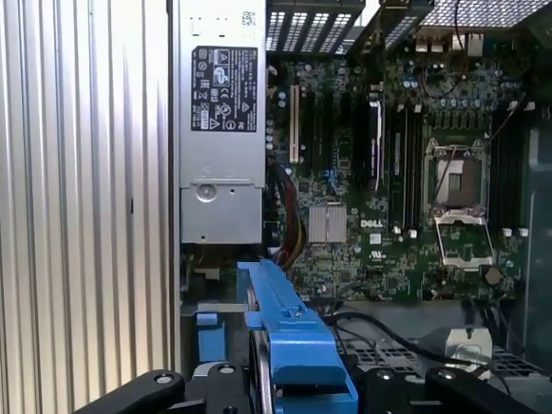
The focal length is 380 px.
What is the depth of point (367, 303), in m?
0.461
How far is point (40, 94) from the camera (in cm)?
45.8
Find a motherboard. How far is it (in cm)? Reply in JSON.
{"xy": [405, 166], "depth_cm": 44.1}
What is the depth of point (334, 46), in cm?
40.6
